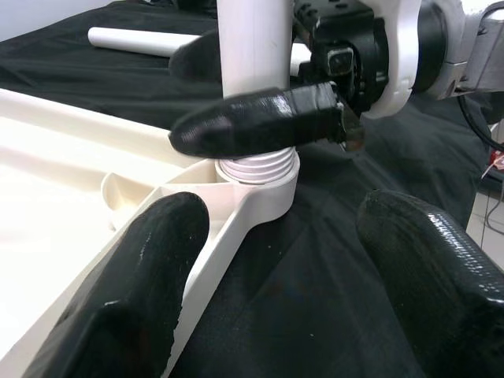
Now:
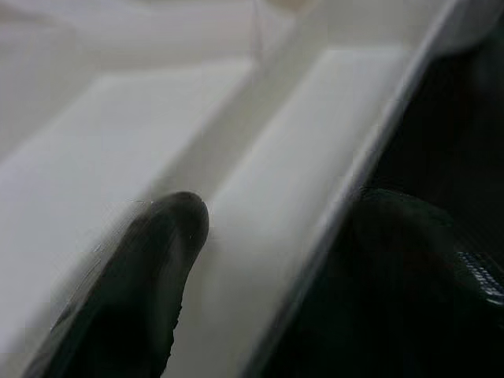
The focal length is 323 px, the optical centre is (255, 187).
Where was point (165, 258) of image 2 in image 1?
on the gripper
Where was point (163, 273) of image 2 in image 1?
on the gripper
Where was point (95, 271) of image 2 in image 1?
on the gripper
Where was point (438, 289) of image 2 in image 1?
on the gripper
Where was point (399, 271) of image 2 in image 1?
on the gripper
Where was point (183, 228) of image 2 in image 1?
on the gripper
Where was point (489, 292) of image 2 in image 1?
on the gripper
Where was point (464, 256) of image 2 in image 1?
on the gripper
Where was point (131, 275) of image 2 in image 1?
on the gripper
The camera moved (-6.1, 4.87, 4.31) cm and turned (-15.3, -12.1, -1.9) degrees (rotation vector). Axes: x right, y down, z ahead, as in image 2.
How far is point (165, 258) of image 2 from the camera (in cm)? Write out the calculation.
Match in image 1: it moves with the camera, so can't triangulate
Depth by eye ≈ 6.9 cm
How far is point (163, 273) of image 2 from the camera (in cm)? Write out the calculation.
Match in image 1: it moves with the camera, so can't triangulate
Depth by eye ≈ 6.7 cm
